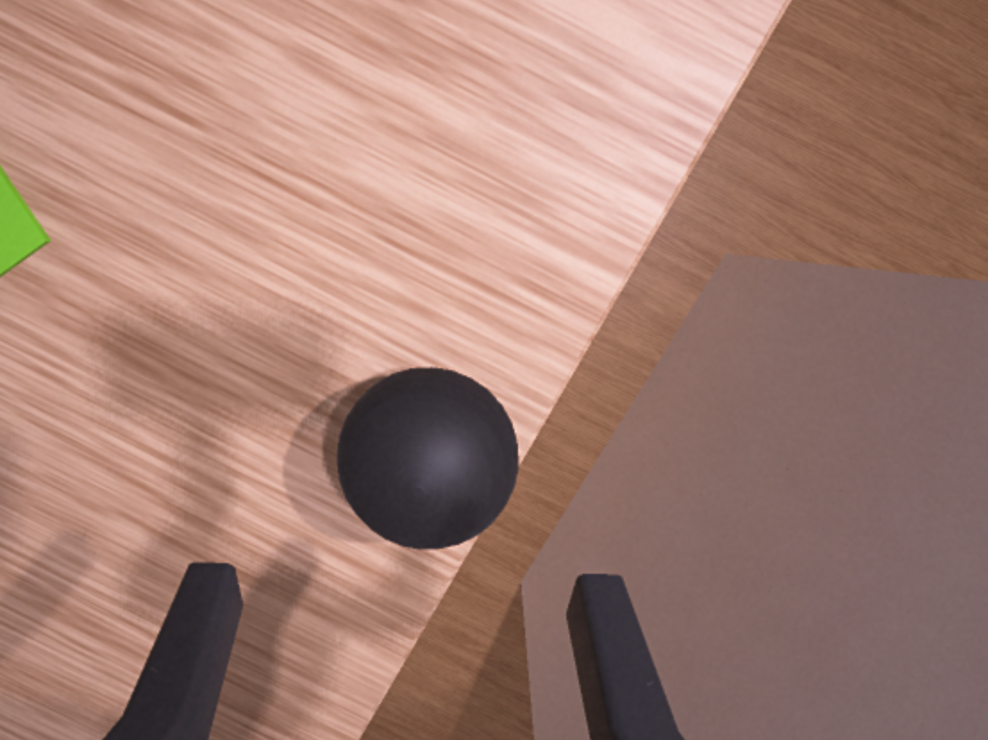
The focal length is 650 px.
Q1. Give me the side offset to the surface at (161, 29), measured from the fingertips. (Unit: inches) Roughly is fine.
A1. left: 3

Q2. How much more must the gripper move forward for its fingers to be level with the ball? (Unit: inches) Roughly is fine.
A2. 3

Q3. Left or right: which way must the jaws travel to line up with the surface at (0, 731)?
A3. left

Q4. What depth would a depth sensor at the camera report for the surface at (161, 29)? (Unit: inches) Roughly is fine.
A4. 9

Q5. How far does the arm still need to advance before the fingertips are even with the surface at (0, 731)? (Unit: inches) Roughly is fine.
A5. 3

